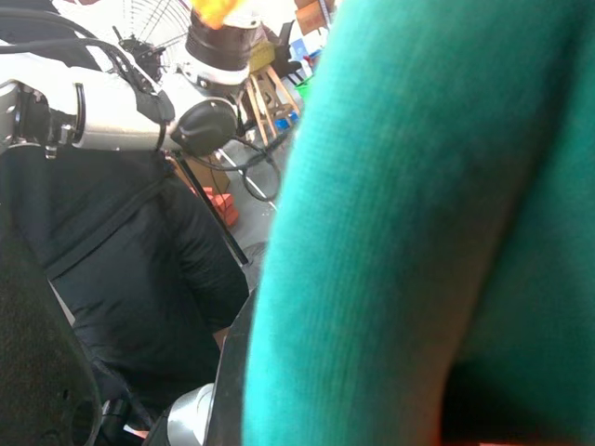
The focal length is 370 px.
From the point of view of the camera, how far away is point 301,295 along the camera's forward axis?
6.0cm

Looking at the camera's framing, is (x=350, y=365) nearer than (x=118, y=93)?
Yes

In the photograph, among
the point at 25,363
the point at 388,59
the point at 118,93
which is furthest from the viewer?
the point at 118,93

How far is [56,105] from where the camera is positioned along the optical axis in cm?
28.1

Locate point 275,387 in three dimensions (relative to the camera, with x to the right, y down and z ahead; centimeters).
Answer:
(-0.3, 2.9, 6.4)

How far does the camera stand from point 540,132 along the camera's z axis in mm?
56

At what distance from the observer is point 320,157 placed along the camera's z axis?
0.057m

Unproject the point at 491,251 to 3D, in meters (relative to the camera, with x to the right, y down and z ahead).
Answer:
(0.034, 0.005, 0.062)

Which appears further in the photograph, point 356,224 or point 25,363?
point 25,363

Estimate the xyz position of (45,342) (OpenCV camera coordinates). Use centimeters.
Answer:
(-14.2, 6.9, 20.8)

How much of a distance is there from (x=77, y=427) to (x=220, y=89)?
29.1 centimetres

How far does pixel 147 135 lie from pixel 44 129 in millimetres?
80

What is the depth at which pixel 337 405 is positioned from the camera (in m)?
0.062

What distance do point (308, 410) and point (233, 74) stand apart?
33.5 centimetres

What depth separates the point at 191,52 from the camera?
332 millimetres

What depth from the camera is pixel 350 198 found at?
0.057 m

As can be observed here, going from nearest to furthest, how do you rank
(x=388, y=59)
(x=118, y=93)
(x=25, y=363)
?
(x=388, y=59)
(x=25, y=363)
(x=118, y=93)

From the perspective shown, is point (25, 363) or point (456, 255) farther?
point (25, 363)

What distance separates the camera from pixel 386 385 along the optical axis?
62 millimetres

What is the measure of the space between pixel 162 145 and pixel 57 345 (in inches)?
7.85

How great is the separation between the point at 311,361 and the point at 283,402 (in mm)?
10

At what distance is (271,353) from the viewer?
0.207 feet

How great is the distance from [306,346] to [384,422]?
2.0cm
